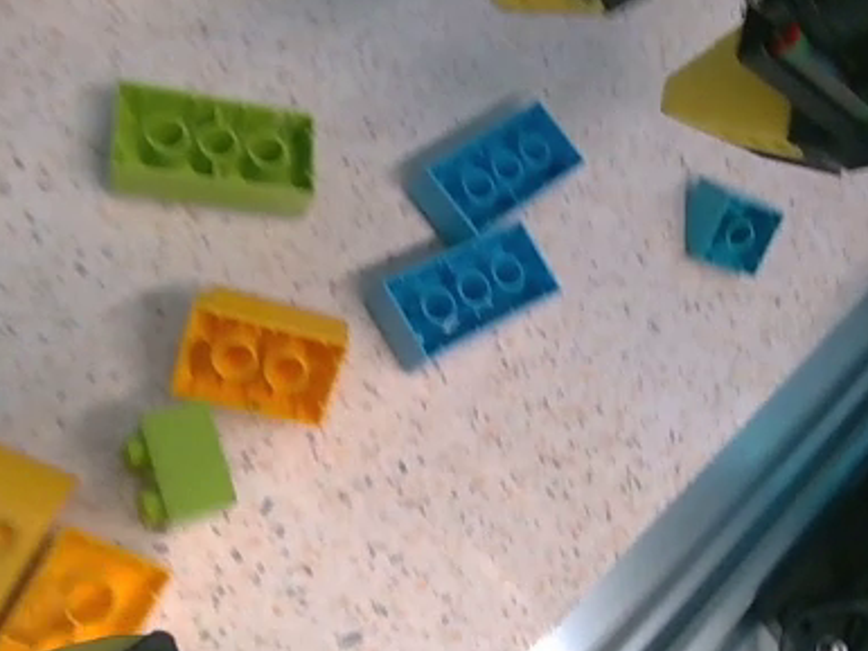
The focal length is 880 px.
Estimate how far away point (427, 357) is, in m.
0.299
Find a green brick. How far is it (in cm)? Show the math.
Location: (186, 149)
Endpoints: (114, 137), (312, 165)
Span in the image = sqrt((312 - 114)^2 + (165 - 137)^2) = 200 px
True span: about 6.3 cm
Distance = focal length * true span / span in the image = 880 * 6.3 / 200 = 27.7 cm
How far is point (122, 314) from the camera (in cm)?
28.1
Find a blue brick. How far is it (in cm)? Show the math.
Location: (447, 298)
Endpoints: (440, 255), (481, 330)
Span in the image = sqrt((481 - 440)^2 + (330 - 255)^2) = 85 px
True span: about 3.1 cm
Distance = focal length * true span / span in the image = 880 * 3.1 / 85 = 32.1 cm
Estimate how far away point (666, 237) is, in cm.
39.3
